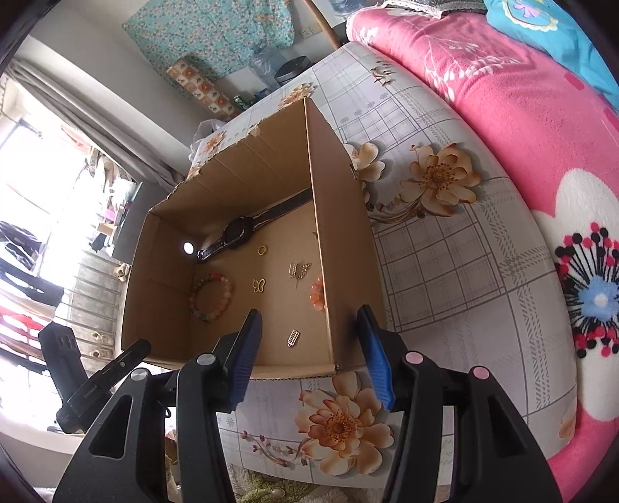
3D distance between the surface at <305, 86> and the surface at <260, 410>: 23.7 inches.
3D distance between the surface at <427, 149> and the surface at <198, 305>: 14.4 inches.
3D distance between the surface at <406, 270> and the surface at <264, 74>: 73.3 inches.
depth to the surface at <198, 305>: 12.9 inches.
